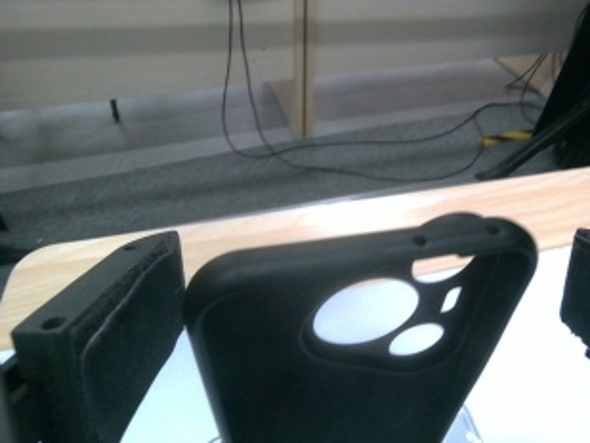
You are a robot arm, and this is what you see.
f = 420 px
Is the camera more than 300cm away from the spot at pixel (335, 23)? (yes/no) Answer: no
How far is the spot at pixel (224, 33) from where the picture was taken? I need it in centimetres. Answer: approximately 121.7cm
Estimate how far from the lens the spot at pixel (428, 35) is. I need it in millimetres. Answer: approximately 1391mm
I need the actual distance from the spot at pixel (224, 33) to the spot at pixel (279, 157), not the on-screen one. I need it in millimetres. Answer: approximately 483mm
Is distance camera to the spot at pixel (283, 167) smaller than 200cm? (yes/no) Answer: yes
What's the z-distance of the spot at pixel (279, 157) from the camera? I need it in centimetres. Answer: approximately 156.0cm
